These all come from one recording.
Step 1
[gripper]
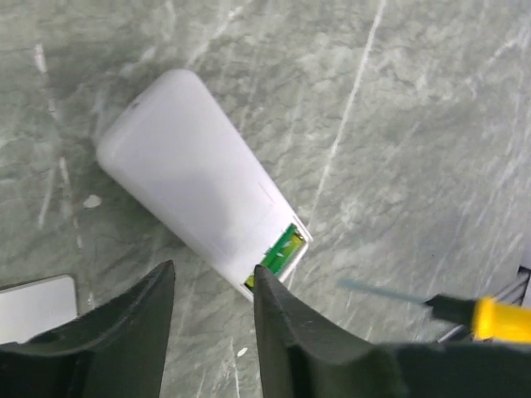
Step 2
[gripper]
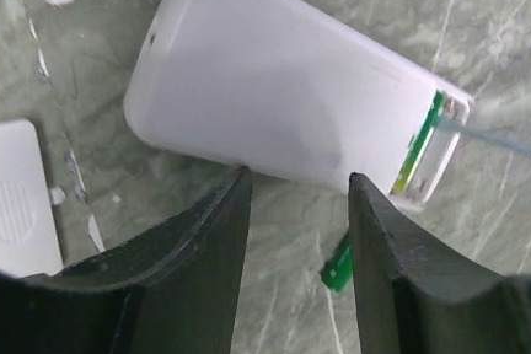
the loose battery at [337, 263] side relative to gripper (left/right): Right
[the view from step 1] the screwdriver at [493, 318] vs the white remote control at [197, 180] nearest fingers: The white remote control
